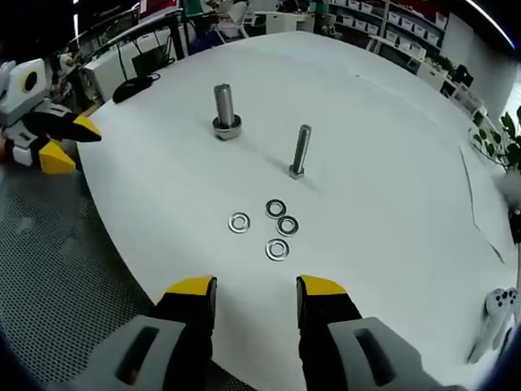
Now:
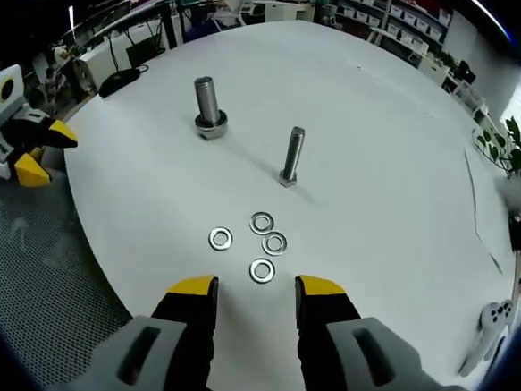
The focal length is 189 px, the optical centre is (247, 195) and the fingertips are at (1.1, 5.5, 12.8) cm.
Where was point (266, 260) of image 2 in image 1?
[280, 240]
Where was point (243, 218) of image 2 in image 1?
[259, 205]
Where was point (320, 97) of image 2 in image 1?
[323, 103]
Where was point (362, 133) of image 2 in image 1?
[361, 133]
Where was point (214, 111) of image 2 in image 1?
[230, 115]
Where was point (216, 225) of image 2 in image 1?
[234, 212]
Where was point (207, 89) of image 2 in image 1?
[225, 94]
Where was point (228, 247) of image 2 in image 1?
[245, 230]
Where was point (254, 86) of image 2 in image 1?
[262, 94]
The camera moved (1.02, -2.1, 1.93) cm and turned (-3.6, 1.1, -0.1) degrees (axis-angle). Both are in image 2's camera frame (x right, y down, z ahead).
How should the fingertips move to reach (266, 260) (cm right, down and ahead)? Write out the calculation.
Match in image 1: (280, 240)
Lens distortion: small
With the camera's turn undone = (280, 240) rotated by (3.6, -1.1, 0.1) degrees = (276, 228)
Disparity in y = 228 - 260 = -32 px
Pixels from centre = 228 - 195 = 33 px
Depth = (focal length × move down - pixels from centre × move ahead) / disparity = (189 × (-2.1) - 33 × 1.93) / (-32) = (-396.9 - 63.69) / (-32) = -460.59 / (-32) = 14.4 cm
Right of the camera ≈ 1.5 cm
Down from the camera ≈ 5.1 cm
From the fingertips = (right, down, depth) - fingertips = (1.5, 5.1, 14.4) - (1.1, 5.5, 12.8) = (0.4, -0.4, 1.6) cm
Between the fingers? no
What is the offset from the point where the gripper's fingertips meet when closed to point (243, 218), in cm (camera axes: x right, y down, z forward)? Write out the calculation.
Match in image 1: (259, 205)
Lens distortion: small
With the camera's turn undone = (259, 205) rotated by (3.6, -1.1, 0.1) degrees = (255, 193)
Disparity in y = 193 - 218 = -25 px
Pixels from centre = 193 - 195 = -2 px
Depth = (focal length × move down - pixels from centre × move ahead) / disparity = (189 × (-2.1) - (-2) × 1.93) / (-25) = (-396.9 - (-3.86)) / (-25) = -393.04 / (-25) = 15.7 cm
Right of the camera = (x - centre x) × depth / focal length = (243 - 247) × 15.7 / 189 = -0.3 cm
Down from the camera = (y - centre y) × depth / focal length = (218 - 195) × 15.7 / 189 = 1.9 cm
From the fingertips = (right, down, depth) - fingertips = (-0.3, 1.9, 15.7) - (1.1, 5.5, 12.8) = (-1.4, -3.6, 2.9) cm
Between the fingers? no
